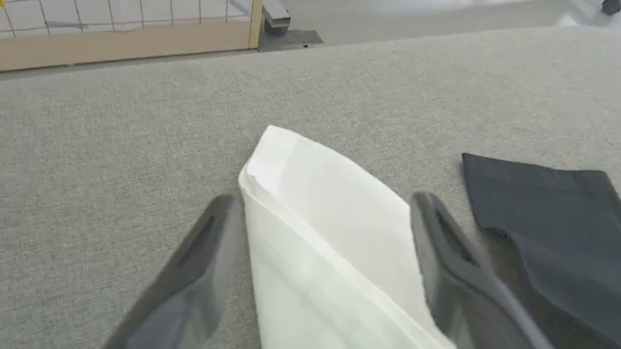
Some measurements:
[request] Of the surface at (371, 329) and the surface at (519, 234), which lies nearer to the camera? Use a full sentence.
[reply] For the surface at (371, 329) versus the surface at (519, 234), closer to the camera is the surface at (371, 329).
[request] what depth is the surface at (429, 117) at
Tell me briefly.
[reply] The depth of the surface at (429, 117) is 28.8 cm.
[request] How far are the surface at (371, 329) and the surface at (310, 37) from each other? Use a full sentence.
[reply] The vector from the surface at (371, 329) to the surface at (310, 37) has a length of 83.4 cm.
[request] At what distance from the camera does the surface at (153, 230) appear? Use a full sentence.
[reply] The distance from the camera to the surface at (153, 230) is 19.4 cm.
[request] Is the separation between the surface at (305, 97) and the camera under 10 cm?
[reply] No
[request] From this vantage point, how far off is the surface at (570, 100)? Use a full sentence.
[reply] The camera sees the surface at (570, 100) at a depth of 33.6 cm.
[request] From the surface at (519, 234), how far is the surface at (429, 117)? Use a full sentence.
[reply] In the real scene, the surface at (519, 234) and the surface at (429, 117) are separated by 9.7 cm, point to point.
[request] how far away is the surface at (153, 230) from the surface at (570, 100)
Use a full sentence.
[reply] distance from the surface at (570, 100) to the surface at (153, 230) is roughly 31.5 cm
